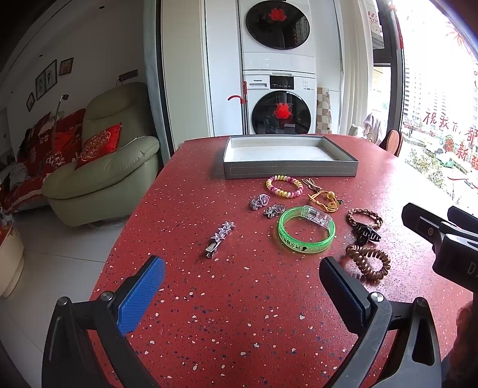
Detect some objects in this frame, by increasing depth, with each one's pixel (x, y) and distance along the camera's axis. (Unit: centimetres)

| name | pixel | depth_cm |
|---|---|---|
| brown spiral hair tie | [359, 255] | 18.1 |
| black claw hair clip | [365, 233] | 19.6 |
| silver star hair clip | [218, 237] | 22.0 |
| brown braided hair tie | [379, 221] | 22.4 |
| green plastic bracelet | [323, 219] | 22.9 |
| small silver hair clip | [276, 209] | 26.2 |
| small silver hair clip | [263, 200] | 27.7 |
| pink yellow beaded bracelet | [279, 192] | 29.6 |
| gray rectangular tray | [254, 156] | 45.6 |
| green leather armchair | [111, 185] | 88.6 |
| red cushion | [106, 142] | 103.8 |
| white washing machine | [278, 102] | 126.9 |

